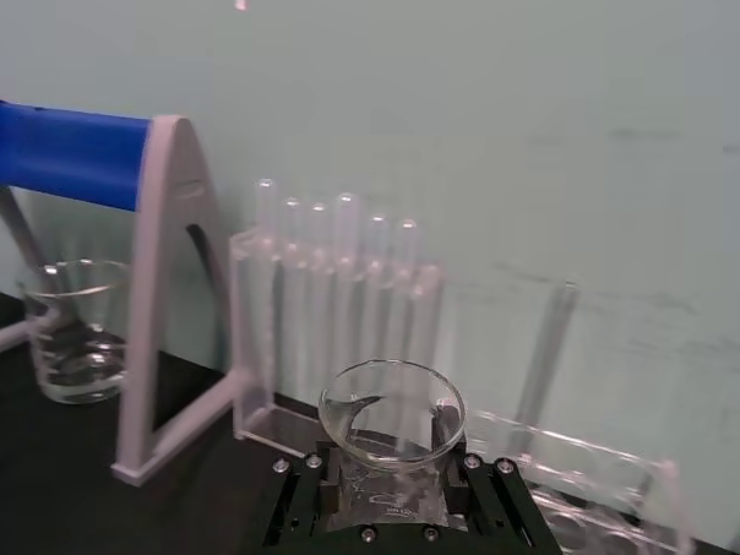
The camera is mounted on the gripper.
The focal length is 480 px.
In terms of distance to the camera, which is greater: the spot at (472, 94) or the spot at (332, 170)?
(A) the spot at (472, 94) (B) the spot at (332, 170)
B
which of the spot at (490, 423) and the spot at (643, 195) does the camera see from farther away
(A) the spot at (490, 423) (B) the spot at (643, 195)
A
What's the camera's distance to the spot at (332, 203)?
(A) 0.399 m (B) 0.247 m (C) 0.645 m
A
So how far is the spot at (332, 170) from the spot at (643, 195)?
(A) 0.223 m (B) 0.081 m (C) 0.369 m (D) 0.135 m
A
Measure the straight-line distance from the spot at (136, 411) to the spot at (332, 203).
(A) 2.023 m (B) 0.220 m (C) 0.461 m (D) 0.966 m
B
How much distance separates the camera from the spot at (679, 451)?
(A) 0.345 m (B) 0.232 m
A
What's the camera depth reading for the spot at (136, 411)?
(A) 0.361 m (B) 0.179 m (C) 0.089 m (D) 0.727 m
A
how far between the spot at (472, 94) and the spot at (490, 423)
(A) 0.057 m (B) 0.027 m (C) 0.250 m (D) 0.119 m
C
